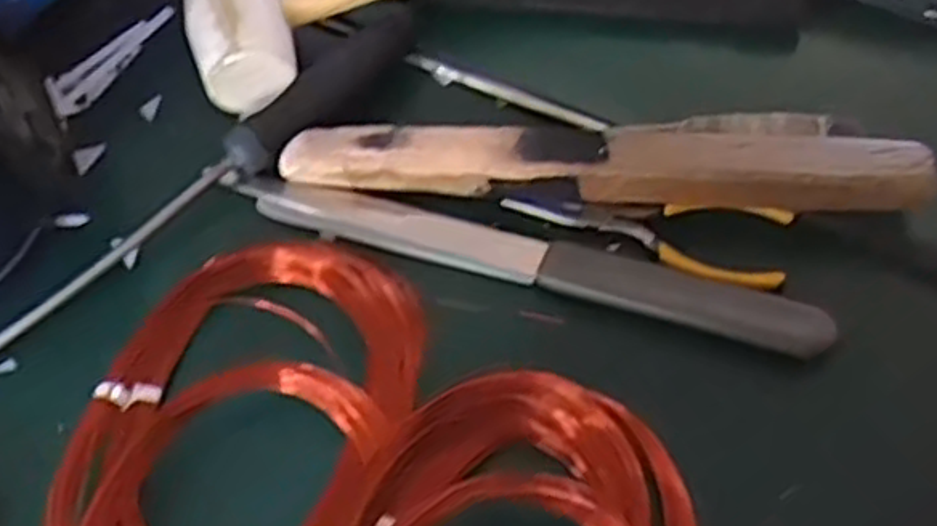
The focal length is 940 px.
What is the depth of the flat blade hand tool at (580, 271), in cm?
39.4
